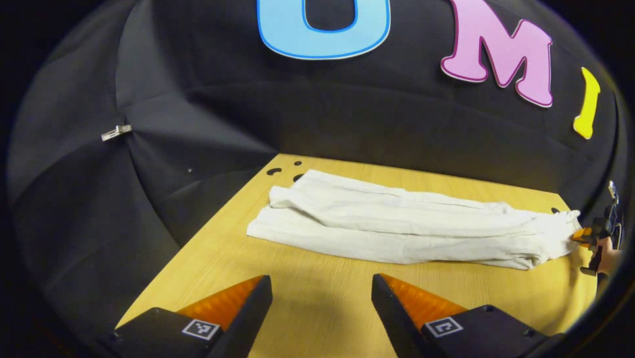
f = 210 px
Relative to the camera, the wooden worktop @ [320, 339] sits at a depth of 20.4 cm.
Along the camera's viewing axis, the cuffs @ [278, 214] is 43.1 cm out.
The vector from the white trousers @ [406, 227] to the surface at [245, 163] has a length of 55.3 cm.
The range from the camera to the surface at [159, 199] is 59.5 cm.
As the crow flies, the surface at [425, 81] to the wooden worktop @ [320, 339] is 56.4 cm.
